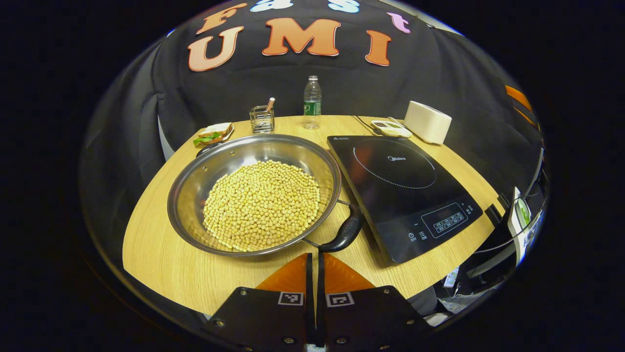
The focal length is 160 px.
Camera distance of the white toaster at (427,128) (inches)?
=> 19.2 inches
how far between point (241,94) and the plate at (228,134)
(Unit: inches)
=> 13.0 inches
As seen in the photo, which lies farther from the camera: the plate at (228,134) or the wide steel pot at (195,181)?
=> the plate
